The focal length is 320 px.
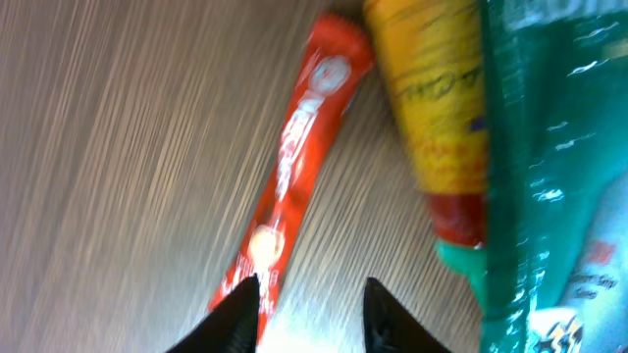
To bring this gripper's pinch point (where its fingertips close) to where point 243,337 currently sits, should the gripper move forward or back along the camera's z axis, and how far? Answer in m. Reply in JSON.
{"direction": "back", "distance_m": 0.018}

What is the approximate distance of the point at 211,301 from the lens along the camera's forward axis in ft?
0.576

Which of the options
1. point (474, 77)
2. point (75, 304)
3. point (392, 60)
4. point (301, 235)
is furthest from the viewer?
point (75, 304)

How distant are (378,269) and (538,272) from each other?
0.232 ft

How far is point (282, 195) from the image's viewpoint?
0.152m

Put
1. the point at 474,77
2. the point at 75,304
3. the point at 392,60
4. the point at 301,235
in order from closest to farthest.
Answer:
1. the point at 474,77
2. the point at 392,60
3. the point at 301,235
4. the point at 75,304

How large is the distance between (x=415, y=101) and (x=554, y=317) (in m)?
0.083

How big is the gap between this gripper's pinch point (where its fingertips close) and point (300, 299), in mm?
77

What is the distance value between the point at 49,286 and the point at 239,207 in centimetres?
14.0

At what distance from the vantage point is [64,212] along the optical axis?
19.0 centimetres

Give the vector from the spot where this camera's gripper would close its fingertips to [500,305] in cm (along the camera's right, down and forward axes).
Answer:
(6.2, 0.7, 0.8)

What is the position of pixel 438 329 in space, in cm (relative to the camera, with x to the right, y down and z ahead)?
(6.2, 7.5, 15.4)

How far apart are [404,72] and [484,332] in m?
0.093

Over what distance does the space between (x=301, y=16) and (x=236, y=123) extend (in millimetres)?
61

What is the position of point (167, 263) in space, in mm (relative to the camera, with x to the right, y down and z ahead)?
(-82, 50, 180)

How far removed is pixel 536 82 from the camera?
0.088 m

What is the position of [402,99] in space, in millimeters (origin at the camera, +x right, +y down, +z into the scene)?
(32, -27, 111)

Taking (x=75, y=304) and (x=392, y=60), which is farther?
(x=75, y=304)

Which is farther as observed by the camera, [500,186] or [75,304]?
[75,304]

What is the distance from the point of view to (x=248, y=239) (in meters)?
0.160

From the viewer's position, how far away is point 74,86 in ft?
0.594

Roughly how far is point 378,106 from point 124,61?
5.50 inches

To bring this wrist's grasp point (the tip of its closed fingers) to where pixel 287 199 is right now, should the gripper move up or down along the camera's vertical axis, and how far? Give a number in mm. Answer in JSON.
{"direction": "up", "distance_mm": 23}

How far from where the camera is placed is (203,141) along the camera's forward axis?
0.555 ft

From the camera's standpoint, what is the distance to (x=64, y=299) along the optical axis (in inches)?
7.72

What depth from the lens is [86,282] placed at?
0.629 feet

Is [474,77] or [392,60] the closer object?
[474,77]
